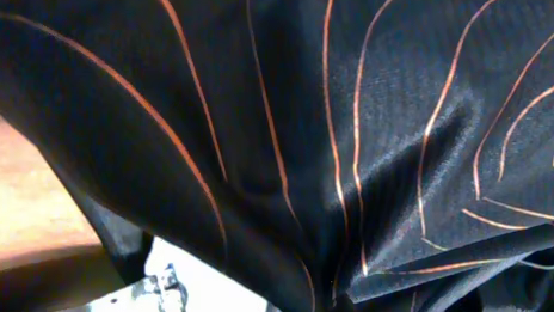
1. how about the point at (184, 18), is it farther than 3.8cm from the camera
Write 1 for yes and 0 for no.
1
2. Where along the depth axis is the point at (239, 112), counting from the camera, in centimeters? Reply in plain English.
The range from the camera to the point at (239, 112) is 9.8cm.
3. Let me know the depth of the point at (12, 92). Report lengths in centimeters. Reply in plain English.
The distance between the lens and the point at (12, 92) is 9.2cm.
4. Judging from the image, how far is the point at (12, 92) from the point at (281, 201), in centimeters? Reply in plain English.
The segment joining the point at (12, 92) and the point at (281, 201) has a length of 6.6cm.
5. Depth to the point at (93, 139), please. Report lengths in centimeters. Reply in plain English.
In camera coordinates, the point at (93, 139) has a depth of 9.7cm.
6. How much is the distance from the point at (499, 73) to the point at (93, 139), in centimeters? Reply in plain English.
The distance of the point at (499, 73) from the point at (93, 139) is about 10.4cm.
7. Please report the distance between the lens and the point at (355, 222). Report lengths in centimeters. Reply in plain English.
The point at (355, 222) appears at a camera distance of 11.0cm.
